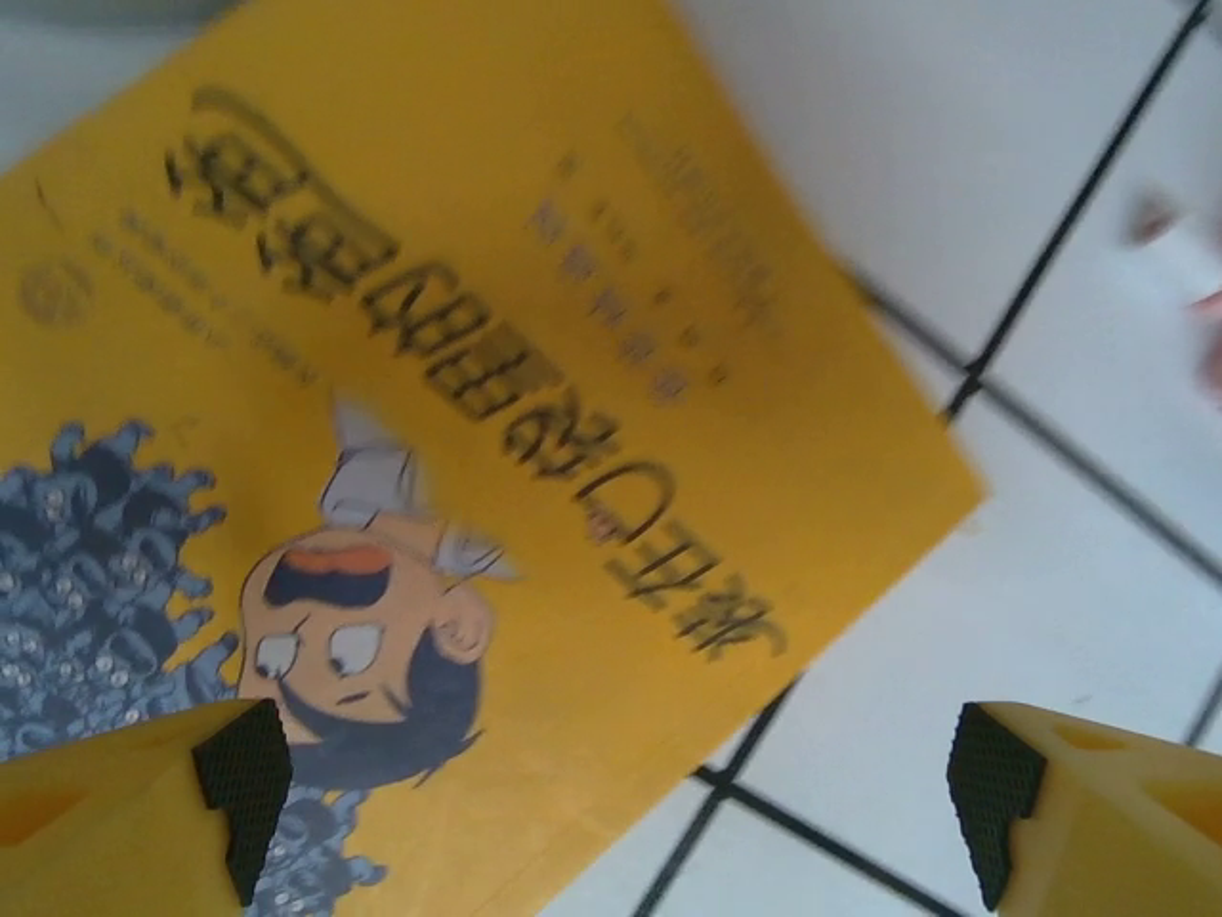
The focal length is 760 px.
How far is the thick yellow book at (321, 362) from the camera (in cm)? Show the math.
Physical size ~ 14.2 cm
Opposite edges: (130, 91), (639, 812)
Size in pixels = sqrt((639 - 130)**2 + (812 - 91)**2) = 883 px
Depth = focal length * physical size / size in pixels = 760 * 14.2 / 883 = 12.2 cm
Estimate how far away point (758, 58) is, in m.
0.146
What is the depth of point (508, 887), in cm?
13.2
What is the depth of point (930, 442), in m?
0.145
